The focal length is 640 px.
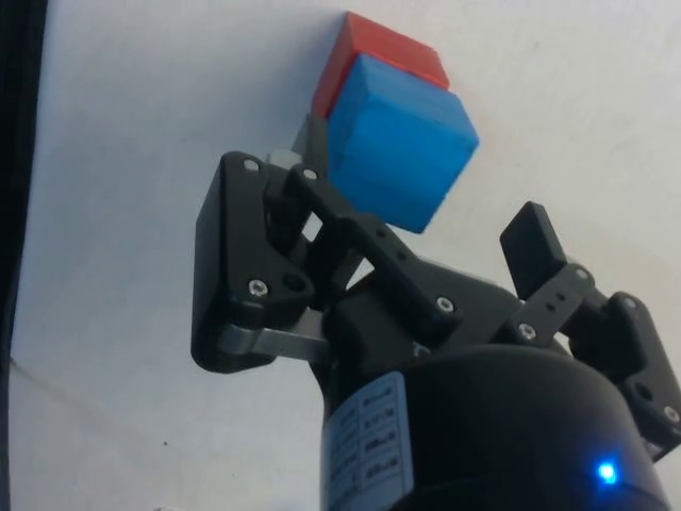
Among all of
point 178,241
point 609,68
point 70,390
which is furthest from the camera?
point 70,390

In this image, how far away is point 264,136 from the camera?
14.05 inches

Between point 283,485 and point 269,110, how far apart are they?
13.23 inches

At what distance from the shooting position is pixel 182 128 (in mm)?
352

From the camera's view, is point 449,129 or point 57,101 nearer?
point 449,129

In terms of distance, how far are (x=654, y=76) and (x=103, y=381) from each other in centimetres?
40.2

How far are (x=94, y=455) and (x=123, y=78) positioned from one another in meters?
0.32

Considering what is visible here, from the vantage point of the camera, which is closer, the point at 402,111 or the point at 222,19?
the point at 402,111

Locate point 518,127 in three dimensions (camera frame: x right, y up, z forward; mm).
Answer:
(97, 77, 359)

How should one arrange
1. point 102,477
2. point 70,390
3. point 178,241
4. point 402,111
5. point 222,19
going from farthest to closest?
point 102,477, point 70,390, point 178,241, point 222,19, point 402,111

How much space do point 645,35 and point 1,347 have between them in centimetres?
43.5

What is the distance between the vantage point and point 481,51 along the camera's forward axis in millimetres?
333

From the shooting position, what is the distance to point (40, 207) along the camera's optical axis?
1.244 feet

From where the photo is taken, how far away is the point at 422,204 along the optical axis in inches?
10.76

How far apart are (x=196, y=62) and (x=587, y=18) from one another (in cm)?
19.8

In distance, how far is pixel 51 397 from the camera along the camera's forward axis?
1.560 feet

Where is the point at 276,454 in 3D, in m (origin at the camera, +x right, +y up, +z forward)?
(-0.054, -0.151, 0.524)

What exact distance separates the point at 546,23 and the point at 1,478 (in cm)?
50.3

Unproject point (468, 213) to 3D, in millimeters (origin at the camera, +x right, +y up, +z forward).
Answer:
(76, 32, 392)

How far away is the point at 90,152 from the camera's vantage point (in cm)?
36.0

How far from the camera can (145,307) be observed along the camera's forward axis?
427 mm

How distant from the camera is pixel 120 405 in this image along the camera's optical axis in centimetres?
48.3

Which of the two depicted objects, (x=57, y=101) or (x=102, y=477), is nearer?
(x=57, y=101)
